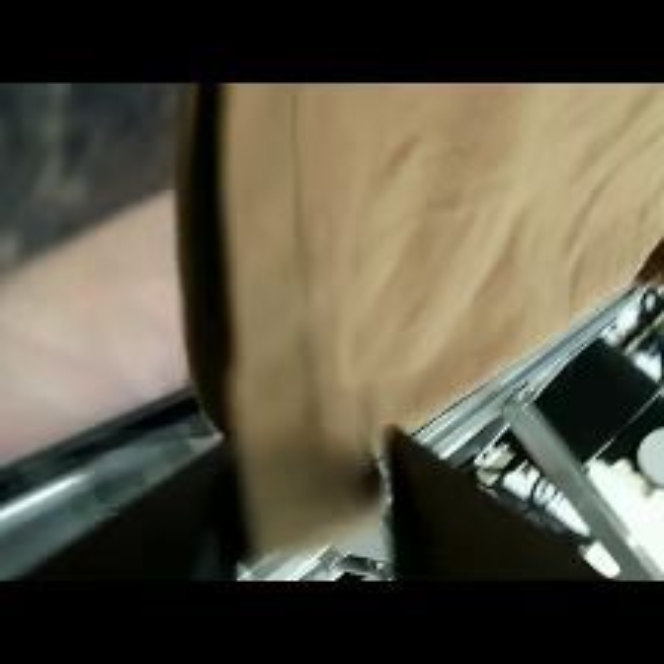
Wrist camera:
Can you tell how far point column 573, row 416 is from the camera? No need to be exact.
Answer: approximately 25 inches
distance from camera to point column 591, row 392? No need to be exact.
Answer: approximately 24 inches
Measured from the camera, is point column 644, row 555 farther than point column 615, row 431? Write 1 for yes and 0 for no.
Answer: 0
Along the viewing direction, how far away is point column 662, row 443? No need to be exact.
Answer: approximately 24 inches
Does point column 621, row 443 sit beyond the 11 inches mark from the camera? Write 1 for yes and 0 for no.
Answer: 1
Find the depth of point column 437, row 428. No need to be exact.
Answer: approximately 17 inches
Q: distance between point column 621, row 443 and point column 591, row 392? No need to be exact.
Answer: approximately 2 inches
